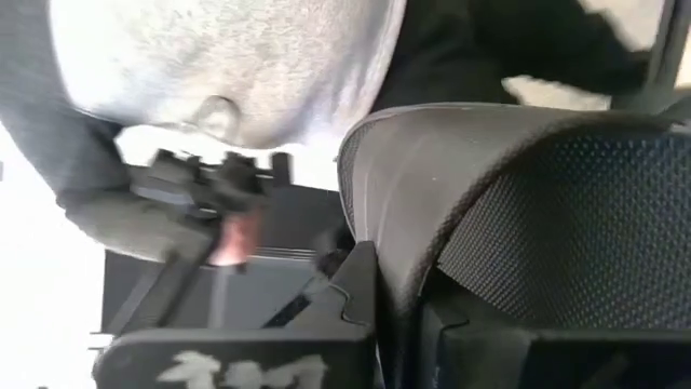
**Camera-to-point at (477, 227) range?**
14 cm

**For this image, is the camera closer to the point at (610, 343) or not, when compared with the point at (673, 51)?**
Yes

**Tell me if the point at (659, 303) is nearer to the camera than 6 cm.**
No

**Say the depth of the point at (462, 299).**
7 cm

